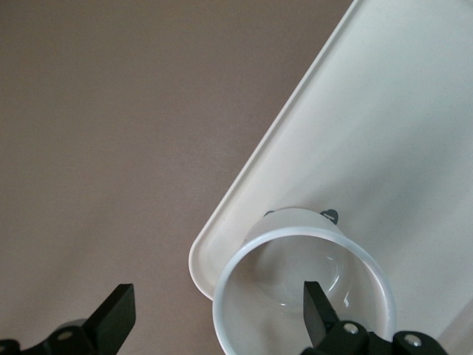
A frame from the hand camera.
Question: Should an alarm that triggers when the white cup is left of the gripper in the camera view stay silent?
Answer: yes

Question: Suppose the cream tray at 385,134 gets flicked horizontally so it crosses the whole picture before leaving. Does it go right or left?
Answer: left

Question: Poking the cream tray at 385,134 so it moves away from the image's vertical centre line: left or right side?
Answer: left

